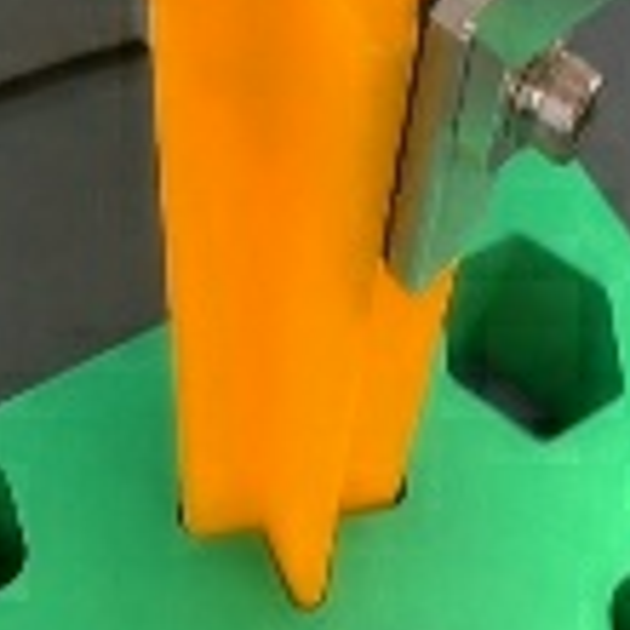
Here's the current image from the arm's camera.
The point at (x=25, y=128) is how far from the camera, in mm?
339 millimeters

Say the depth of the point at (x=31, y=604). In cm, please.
20.2 centimeters

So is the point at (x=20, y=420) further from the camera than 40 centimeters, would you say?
no

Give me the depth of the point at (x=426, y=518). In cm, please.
22.2 centimeters

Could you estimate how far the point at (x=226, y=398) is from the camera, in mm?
175 millimeters

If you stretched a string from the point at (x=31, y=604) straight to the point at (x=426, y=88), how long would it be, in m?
0.137 meters

